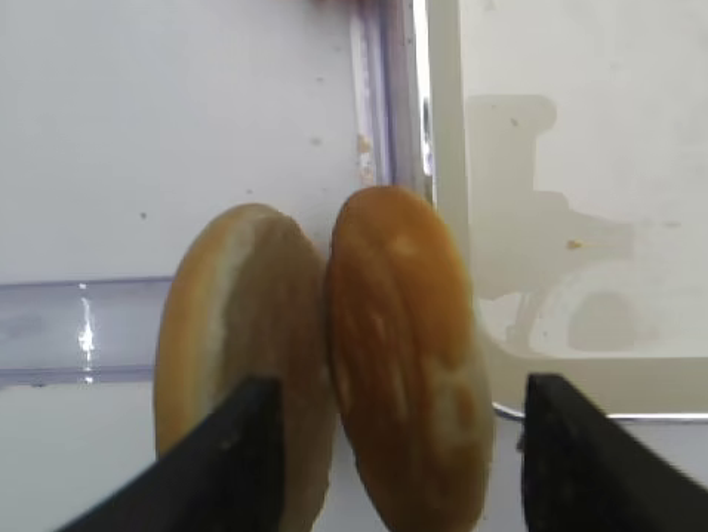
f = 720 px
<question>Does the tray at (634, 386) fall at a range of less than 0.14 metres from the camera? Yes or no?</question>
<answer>no</answer>
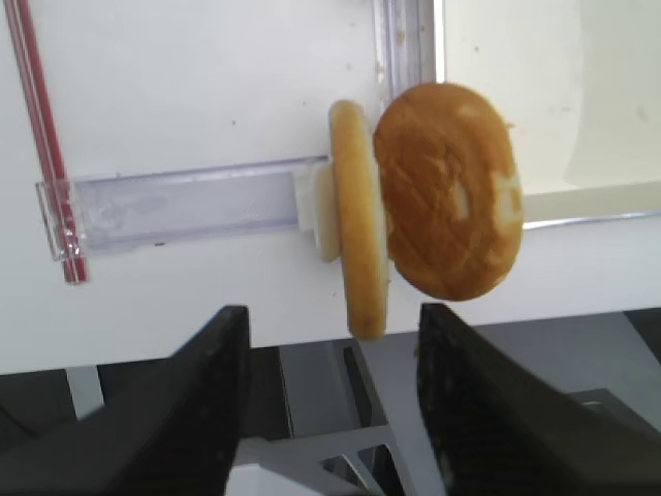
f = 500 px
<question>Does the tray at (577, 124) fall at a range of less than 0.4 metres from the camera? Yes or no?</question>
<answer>yes</answer>
